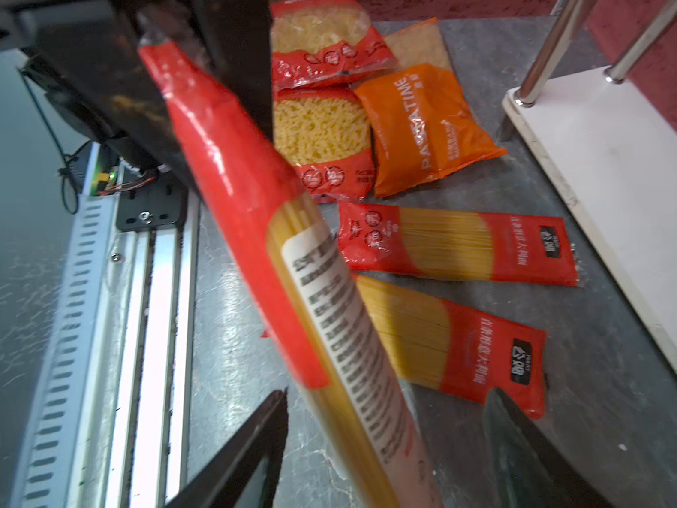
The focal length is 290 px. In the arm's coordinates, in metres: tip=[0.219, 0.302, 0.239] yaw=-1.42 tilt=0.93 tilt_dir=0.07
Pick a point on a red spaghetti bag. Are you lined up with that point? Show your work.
Red spaghetti bag: pixel (439, 244)
Going straight down, the gripper lands at: (375, 407)
Gap right in the image: about 0.092 m
Gap up in the image: about 0.151 m
Image right, in the arm's axes = (cos(yaw), sin(yaw)) = (cos(-1.42), sin(-1.42)) = (0.150, -0.989)
Image up, in the arm's axes = (-sin(yaw), cos(yaw)) = (0.989, 0.150)
Move = gap right * image right + gap up * image up = 0.092 * (0.150, -0.989) + 0.151 * (0.989, 0.150) = (0.163, -0.068) m
Goal = tip + move = (0.219, 0.302) + (0.163, -0.068) = (0.382, 0.234) m
Length of the move = sqrt(0.163^2 + (-0.068)^2) = 0.177 m
Lined up (within 0.02 m)? 0.177 >= 0.02, so no
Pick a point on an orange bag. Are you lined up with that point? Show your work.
Orange bag: pixel (430, 138)
Going straight down, the gripper lands at: (375, 407)
Gap right in the image: about 0.086 m
Gap up in the image: about 0.278 m
Image right, in the arm's axes = (cos(yaw), sin(yaw)) = (cos(-1.42), sin(-1.42)) = (0.150, -0.989)
Image up, in the arm's axes = (-sin(yaw), cos(yaw)) = (0.989, 0.150)
Move = gap right * image right + gap up * image up = 0.086 * (0.150, -0.989) + 0.278 * (0.989, 0.150) = (0.288, -0.043) m
Goal = tip + move = (0.219, 0.302) + (0.288, -0.043) = (0.507, 0.259) m
Length of the move = sqrt(0.288^2 + (-0.043)^2) = 0.291 m
Lined up (within 0.02 m)? 0.291 >= 0.02, so no
